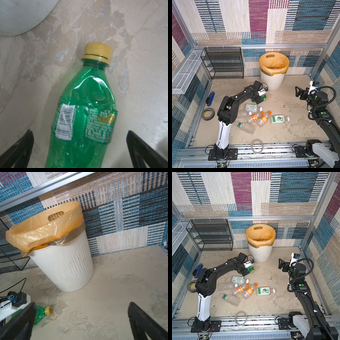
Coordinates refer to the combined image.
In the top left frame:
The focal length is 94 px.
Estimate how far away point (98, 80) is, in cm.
9.5
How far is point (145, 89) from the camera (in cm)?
10.9
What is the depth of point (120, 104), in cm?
11.7
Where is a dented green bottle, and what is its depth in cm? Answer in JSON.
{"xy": [84, 116], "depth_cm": 9.8}
